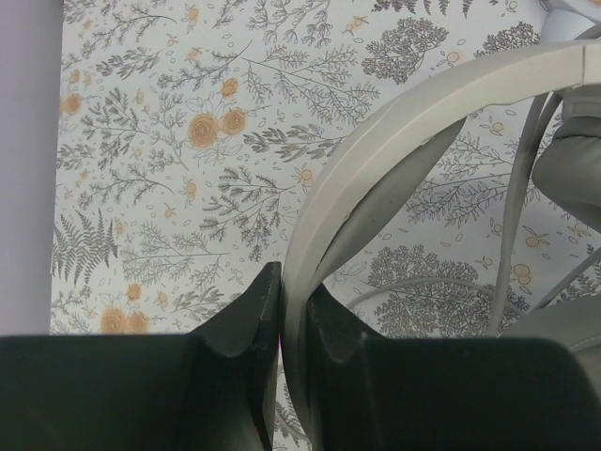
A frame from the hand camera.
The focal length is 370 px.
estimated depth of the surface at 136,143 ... 451 millimeters
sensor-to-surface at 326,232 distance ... 104 millimeters
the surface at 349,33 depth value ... 351 millimeters
